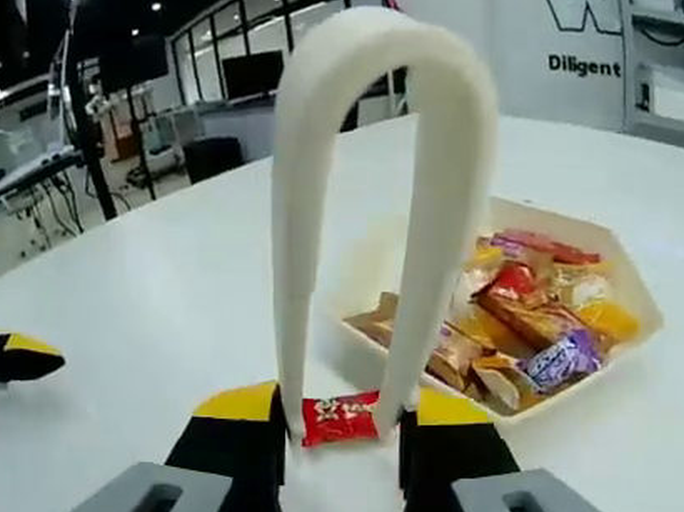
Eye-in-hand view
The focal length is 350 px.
1. What's the depth of the spot at pixel [382, 501] in this frame? I need it in mm. Number only.
124
2. Nearer to camera: the spot at pixel [159, 87], or the spot at pixel [199, 284]?
spot at pixel [199, 284]
3. How far do you reckon the spot at pixel [569, 70] is from the spot at pixel [381, 271]? I need it in mm. Number only.
2460
4. Please report the distance between the lens and the spot at pixel [381, 271]. I need it in mm. Number only.
258
